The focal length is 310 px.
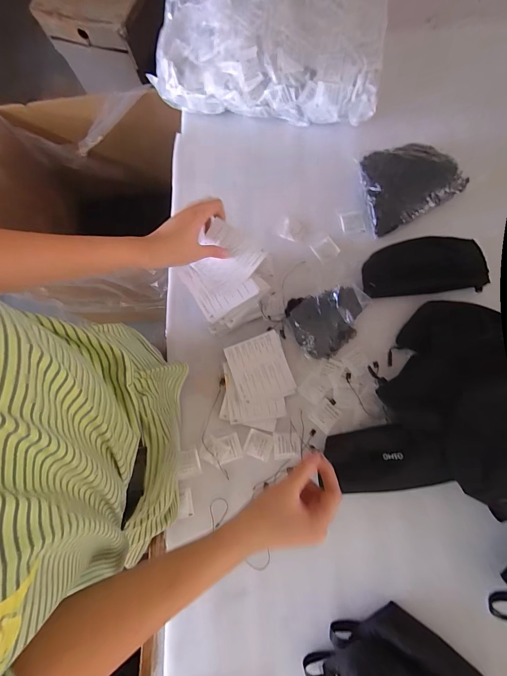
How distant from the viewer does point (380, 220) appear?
531 millimetres

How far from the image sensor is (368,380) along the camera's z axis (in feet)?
1.61

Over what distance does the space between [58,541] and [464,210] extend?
66.0 centimetres

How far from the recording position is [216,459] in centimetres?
48.7

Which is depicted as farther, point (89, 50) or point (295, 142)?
point (89, 50)

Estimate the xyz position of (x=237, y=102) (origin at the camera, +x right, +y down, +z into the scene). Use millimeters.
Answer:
(-29, -434, 572)

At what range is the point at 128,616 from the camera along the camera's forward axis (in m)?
0.27

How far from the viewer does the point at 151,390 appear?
1.312ft

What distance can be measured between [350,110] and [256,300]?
1.269ft

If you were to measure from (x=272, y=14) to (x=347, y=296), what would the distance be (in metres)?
0.48

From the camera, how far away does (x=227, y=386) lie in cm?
50.5

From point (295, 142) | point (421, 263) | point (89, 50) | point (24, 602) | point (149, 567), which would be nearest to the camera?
point (24, 602)

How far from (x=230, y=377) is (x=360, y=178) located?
1.324ft

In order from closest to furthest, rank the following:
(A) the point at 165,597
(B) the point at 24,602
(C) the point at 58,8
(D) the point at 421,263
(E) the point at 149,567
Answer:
(B) the point at 24,602 → (A) the point at 165,597 → (E) the point at 149,567 → (D) the point at 421,263 → (C) the point at 58,8

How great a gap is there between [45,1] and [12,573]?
5.824ft

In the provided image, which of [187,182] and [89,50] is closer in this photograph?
[187,182]

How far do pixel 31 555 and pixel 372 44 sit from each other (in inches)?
30.05

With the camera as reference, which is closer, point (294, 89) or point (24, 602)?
point (24, 602)

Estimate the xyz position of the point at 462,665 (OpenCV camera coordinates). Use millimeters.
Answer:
(261, 410, 389)

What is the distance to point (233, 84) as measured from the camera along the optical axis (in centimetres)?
54.9

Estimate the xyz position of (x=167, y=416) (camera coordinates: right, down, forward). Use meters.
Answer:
(-0.113, 0.102, 0.407)

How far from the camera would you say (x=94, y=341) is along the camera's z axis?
0.34m

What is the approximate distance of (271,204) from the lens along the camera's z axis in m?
0.58
